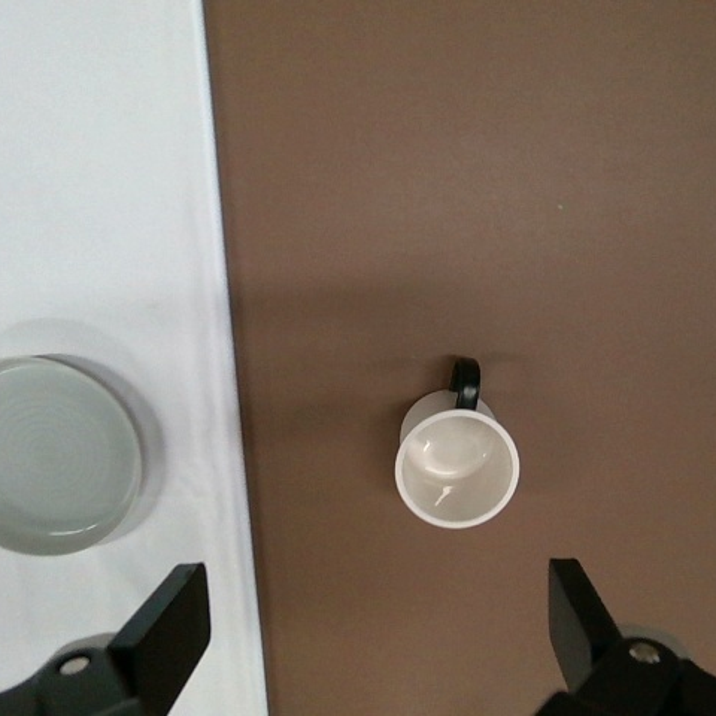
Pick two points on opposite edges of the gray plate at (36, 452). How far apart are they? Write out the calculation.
Real size ~ 18.4 cm
Opposite edges: (41, 357), (41, 555)
Size in the image = 555 - 357 = 198 px
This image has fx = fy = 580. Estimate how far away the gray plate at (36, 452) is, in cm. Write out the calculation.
Depth = focal length * real size / size in the image = 580 * 18.4 / 198 = 53.9 cm
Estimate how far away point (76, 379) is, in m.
0.502
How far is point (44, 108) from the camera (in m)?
0.460
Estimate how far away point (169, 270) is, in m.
0.488
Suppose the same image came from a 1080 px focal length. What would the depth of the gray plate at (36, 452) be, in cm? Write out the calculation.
Depth = focal length * real size / size in the image = 1080 * 18.4 / 198 = 100.4 cm
